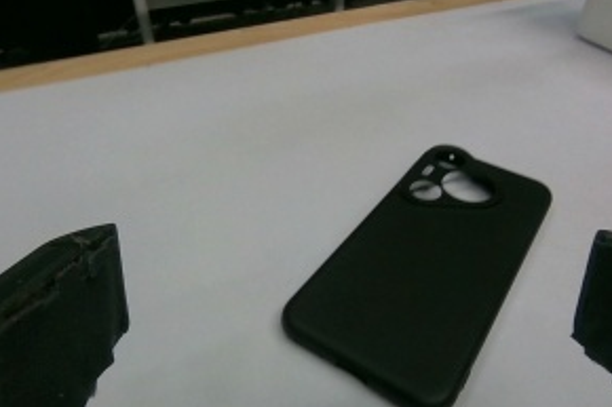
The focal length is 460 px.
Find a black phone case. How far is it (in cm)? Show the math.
Location: (421, 281)
Edge pixels: (359, 226), (496, 309)
Size in the image = sqrt((496 - 359)^2 + (309 - 226)^2) = 160 px
Physical size ≈ 7.4 cm
Distance = focal length * physical size / size in the image = 460 * 7.4 / 160 = 21.3 cm
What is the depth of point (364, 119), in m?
0.33
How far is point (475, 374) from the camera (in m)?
0.18
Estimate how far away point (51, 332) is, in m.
0.07
